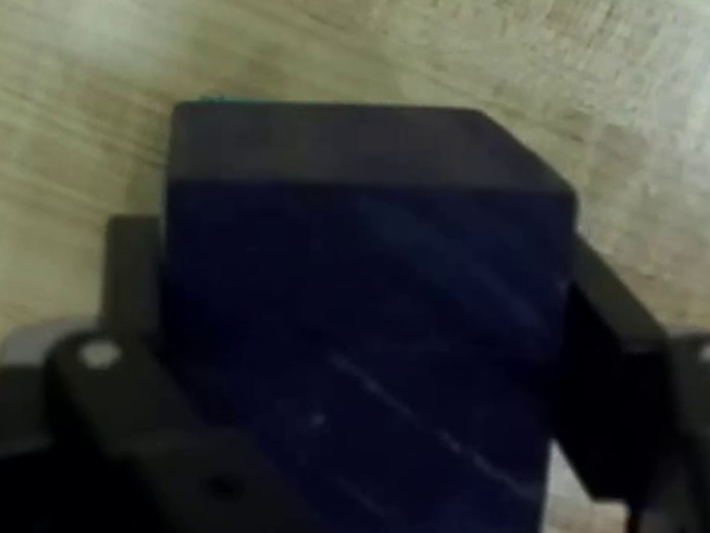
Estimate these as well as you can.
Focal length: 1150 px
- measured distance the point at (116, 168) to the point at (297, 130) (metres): 0.075
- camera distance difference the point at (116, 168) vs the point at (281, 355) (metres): 0.087
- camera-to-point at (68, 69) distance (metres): 0.226
